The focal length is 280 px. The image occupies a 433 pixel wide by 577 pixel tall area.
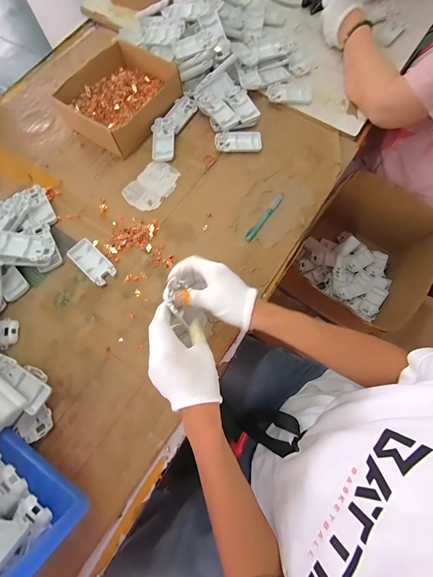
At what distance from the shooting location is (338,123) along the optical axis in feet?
1.926

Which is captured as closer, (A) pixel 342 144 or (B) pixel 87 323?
(B) pixel 87 323

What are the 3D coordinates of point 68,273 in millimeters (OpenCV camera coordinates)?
(-271, -27, 505)

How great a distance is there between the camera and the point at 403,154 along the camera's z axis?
0.712 meters

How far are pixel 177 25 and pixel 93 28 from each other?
278 millimetres

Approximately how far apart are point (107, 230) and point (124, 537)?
1.609ft

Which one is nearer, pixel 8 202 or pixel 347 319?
pixel 8 202

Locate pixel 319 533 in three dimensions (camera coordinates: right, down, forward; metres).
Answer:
(0.098, 0.235, 0.264)

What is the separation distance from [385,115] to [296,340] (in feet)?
1.637

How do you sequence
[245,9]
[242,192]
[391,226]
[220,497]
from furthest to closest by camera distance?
[391,226] > [245,9] > [242,192] > [220,497]

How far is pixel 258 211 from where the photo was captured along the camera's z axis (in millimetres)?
537

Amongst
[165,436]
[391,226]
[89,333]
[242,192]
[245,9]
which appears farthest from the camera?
[391,226]

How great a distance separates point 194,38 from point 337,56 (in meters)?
0.320

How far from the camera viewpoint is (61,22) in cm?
97.6

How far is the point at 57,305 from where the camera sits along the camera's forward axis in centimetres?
48.4

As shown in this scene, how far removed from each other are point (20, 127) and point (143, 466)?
72.3 centimetres

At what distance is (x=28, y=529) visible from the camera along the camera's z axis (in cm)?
31.5

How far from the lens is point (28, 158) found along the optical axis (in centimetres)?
59.0

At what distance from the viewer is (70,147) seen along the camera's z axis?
58.7 cm

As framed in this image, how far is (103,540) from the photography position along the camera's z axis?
387 mm

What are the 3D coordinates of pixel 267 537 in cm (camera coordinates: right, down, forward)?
(6.1, 29.8, 33.1)

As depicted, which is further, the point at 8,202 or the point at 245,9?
the point at 245,9

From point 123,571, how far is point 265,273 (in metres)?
0.618
